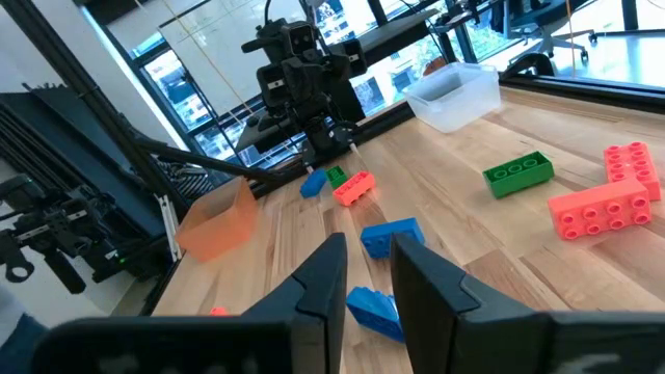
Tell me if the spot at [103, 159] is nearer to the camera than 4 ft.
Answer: Nope
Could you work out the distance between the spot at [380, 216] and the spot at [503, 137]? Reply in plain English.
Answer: Approximately 0.7 ft.
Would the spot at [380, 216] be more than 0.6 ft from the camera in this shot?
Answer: Yep
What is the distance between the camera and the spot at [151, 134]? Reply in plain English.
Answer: Maybe 10.5 ft.
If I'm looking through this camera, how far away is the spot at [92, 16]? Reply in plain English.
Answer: About 9.8 ft.
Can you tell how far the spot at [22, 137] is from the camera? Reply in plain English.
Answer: It's roughly 7.4 ft from the lens.
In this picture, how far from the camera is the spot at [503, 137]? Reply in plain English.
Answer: That's 1.6 ft.
